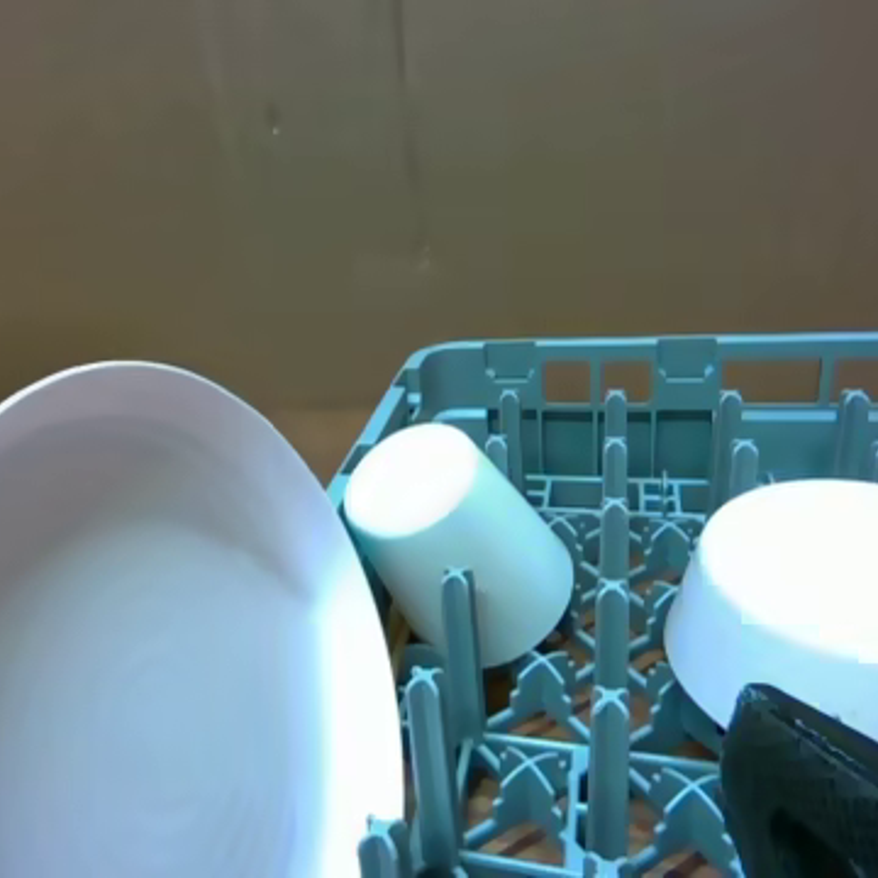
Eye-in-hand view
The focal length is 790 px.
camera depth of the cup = 29 cm
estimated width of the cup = 6 cm
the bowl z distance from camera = 24 cm
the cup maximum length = 10 cm
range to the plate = 20 cm
